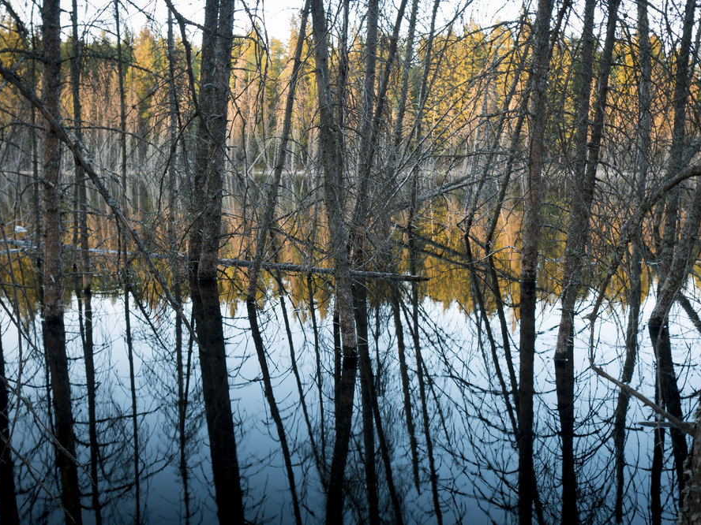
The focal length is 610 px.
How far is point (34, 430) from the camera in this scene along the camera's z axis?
4873mm

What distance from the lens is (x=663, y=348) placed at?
6.67 meters

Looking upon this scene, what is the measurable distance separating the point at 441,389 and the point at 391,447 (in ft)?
4.46

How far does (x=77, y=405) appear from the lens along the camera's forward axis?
5.33 m

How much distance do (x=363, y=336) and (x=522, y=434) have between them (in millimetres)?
3022

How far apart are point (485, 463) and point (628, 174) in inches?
98.6

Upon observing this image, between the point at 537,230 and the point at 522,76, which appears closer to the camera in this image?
the point at 537,230

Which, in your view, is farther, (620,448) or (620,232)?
(620,448)

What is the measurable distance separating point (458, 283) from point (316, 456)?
657 cm

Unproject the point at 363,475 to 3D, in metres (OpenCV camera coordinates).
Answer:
(0.09, 1.51, 4.29)

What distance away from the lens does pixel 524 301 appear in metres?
8.43

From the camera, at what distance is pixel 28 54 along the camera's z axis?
5.38 m

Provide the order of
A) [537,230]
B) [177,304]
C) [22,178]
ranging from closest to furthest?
[177,304]
[537,230]
[22,178]

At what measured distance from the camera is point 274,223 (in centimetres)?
770

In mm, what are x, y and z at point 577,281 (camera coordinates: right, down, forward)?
(2052, 168, 5496)

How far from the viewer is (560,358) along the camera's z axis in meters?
6.11

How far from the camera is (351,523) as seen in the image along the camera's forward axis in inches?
146

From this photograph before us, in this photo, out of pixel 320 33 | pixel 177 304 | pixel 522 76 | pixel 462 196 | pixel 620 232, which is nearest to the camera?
pixel 177 304

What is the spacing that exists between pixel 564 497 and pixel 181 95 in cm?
647

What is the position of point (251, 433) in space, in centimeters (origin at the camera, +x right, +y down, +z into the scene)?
(-81, 140, 495)

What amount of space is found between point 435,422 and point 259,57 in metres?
3.26

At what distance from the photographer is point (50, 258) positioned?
6.19 metres

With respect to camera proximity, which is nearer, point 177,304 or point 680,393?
point 177,304
